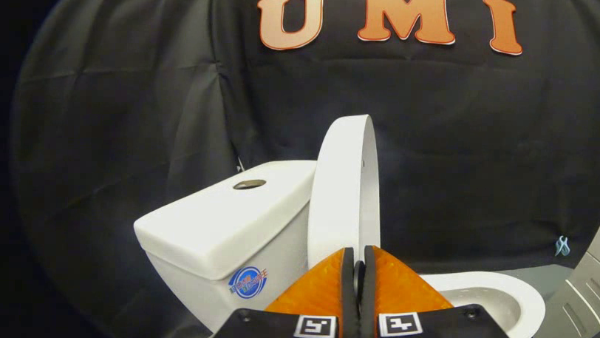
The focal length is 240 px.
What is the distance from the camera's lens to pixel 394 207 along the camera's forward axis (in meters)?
1.076

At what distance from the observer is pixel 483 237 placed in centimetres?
92.7

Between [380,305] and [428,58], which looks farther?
[428,58]

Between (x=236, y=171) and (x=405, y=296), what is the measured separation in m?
1.201

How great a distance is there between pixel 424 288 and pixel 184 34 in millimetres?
1377

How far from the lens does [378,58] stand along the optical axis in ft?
2.824

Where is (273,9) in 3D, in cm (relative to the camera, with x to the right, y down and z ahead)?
(-19.8, -90.6, 95.1)

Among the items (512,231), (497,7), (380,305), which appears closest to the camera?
(380,305)

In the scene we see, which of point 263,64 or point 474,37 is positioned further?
point 263,64

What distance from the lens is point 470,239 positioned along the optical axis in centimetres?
96.2

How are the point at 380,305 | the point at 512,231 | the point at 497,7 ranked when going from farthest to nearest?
1. the point at 512,231
2. the point at 497,7
3. the point at 380,305

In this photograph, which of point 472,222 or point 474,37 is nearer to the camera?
point 474,37

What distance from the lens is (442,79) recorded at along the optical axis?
0.781 meters

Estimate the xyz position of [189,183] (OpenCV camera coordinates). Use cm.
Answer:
(-54.2, 9.1, 106.1)

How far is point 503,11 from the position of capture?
52.0 centimetres

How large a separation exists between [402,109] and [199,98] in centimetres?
97.2

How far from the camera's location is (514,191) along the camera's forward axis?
79.0 cm

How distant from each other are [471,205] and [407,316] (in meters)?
1.147

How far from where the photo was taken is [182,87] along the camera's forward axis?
39.28 inches

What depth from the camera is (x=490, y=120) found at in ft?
2.462

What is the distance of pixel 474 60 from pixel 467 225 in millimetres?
922

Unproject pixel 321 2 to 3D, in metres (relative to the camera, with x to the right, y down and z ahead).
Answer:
(0.043, -0.884, 0.852)

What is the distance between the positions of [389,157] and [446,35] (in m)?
0.685
